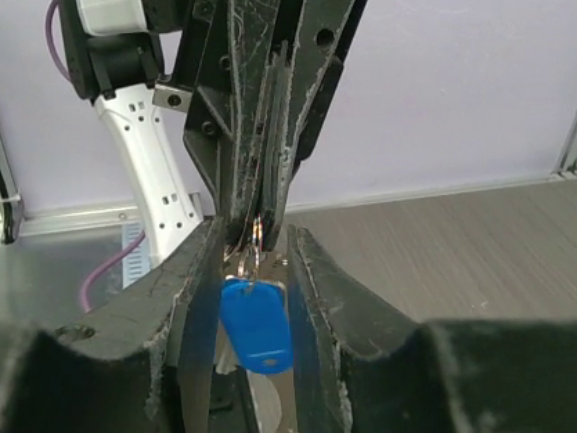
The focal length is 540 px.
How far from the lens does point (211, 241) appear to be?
0.127m

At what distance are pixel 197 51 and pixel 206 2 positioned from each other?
0.027 m

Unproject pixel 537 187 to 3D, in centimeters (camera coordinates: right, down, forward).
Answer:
(44.2, -5.3, 97.8)

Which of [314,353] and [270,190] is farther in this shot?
[270,190]

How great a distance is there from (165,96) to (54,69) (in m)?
0.573

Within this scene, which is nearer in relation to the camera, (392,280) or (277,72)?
(277,72)

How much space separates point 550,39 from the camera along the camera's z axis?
2.935ft

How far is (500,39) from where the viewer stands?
0.872 meters

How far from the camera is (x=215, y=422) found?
597 mm

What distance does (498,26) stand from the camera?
85.6cm

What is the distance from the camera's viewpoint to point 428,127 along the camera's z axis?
3.122 ft

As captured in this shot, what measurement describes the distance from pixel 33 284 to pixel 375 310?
750 millimetres

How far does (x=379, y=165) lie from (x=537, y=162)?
33.4cm

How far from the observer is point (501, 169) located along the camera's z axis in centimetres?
105.8

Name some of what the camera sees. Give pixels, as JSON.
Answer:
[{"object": "blue tag", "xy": [256, 327]}]

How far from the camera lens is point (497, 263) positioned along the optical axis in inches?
32.10

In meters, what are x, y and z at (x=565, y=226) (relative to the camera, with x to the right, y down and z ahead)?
(0.446, 0.014, 0.895)
